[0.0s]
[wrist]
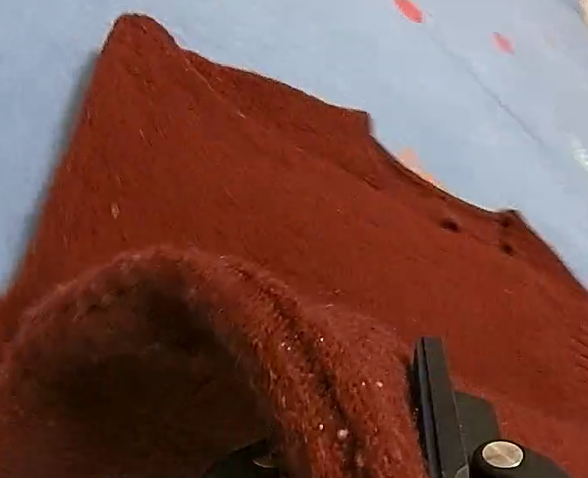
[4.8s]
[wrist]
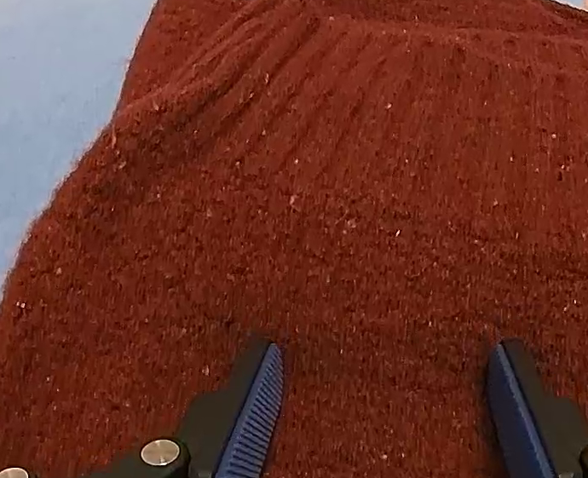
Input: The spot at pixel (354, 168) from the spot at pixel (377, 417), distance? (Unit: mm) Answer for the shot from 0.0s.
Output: 278 millimetres
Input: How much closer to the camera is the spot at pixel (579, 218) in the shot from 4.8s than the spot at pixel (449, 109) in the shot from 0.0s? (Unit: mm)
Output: 406 millimetres
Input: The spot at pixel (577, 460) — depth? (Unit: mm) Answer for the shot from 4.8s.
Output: 71 millimetres
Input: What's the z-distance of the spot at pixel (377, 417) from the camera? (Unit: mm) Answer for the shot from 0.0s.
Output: 76 millimetres
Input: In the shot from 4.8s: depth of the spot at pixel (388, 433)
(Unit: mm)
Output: 113 millimetres
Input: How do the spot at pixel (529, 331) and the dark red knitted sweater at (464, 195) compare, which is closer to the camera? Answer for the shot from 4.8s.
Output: the spot at pixel (529, 331)
